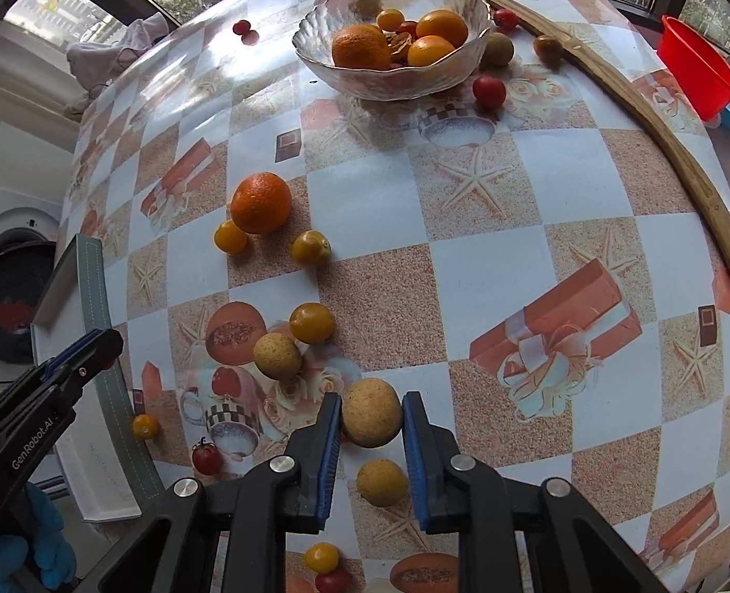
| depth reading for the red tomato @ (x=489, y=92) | 156 millimeters. |
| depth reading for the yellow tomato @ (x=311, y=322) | 164 millimeters. |
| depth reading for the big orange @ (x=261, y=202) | 167 millimeters. |
